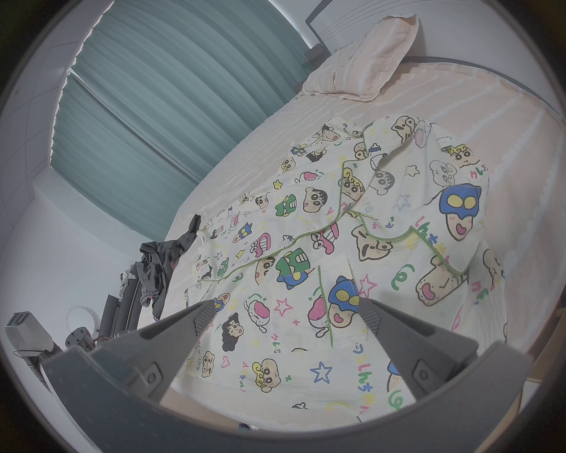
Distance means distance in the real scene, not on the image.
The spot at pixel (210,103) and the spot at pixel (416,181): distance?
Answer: 164.5 cm
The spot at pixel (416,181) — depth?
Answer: 14.2 cm
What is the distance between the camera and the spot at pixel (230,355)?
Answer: 17.8 cm
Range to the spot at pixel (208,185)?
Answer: 93.9 cm
